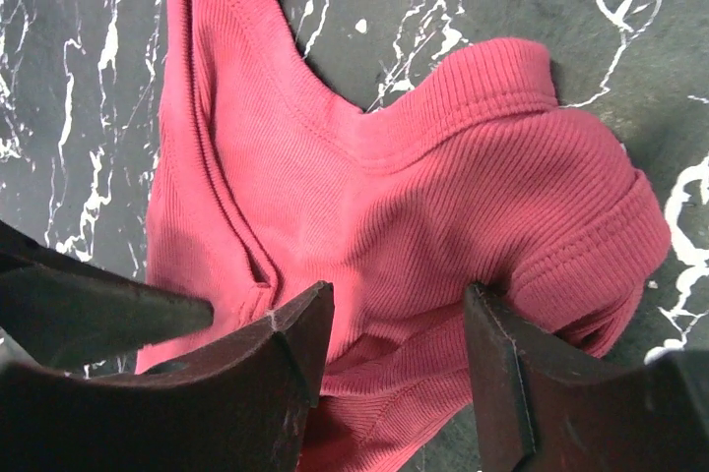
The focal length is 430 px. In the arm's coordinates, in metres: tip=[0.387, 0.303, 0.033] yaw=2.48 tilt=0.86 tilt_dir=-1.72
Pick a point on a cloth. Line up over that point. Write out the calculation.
Cloth: at (436, 194)
Spot straight below the gripper: (397, 290)
Error right in the image ≈ 0.019 m
Error up in the image ≈ 0.034 m
Image right, in the arm's axes = (cos(yaw), sin(yaw)) = (cos(2.48), sin(2.48)) = (-0.789, 0.614)
Image up, in the arm's axes = (-sin(yaw), cos(yaw)) = (-0.614, -0.789)
Move = error right × image right + error up × image up = 0.019 × (-0.789, 0.614) + 0.034 × (-0.614, -0.789) = (-0.036, -0.015) m
Goal = tip + move = (0.387, 0.303) + (-0.036, -0.015) = (0.351, 0.288) m
Distance to move = √((-0.036)² + (-0.015)²) = 0.039 m
Lined up before the move (within 0.02 m)? 0.039 ≥ 0.02, so no
